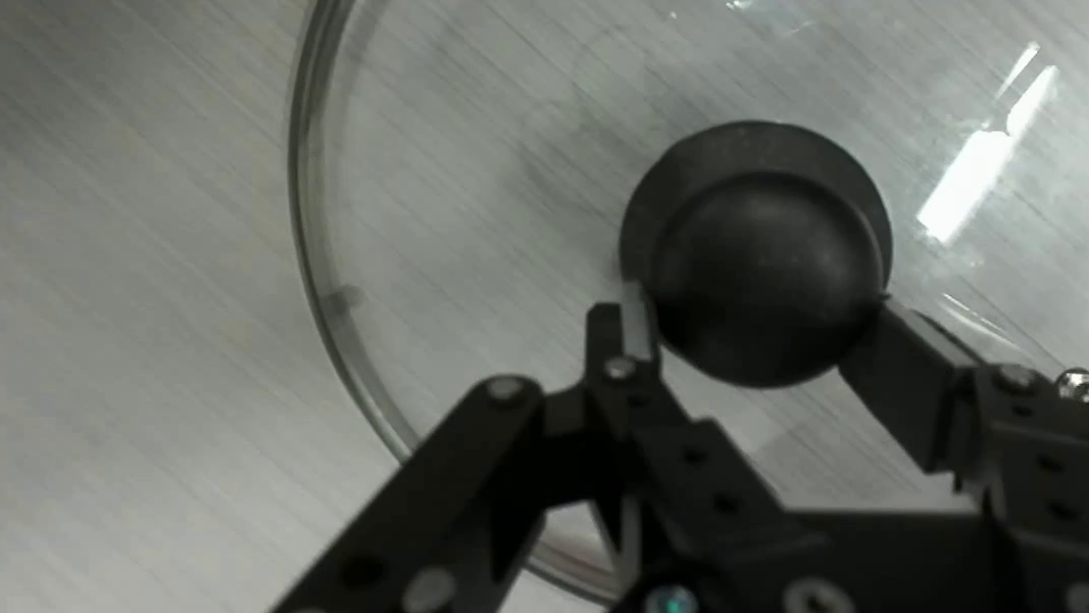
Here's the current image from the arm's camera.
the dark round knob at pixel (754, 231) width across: 5.8 cm
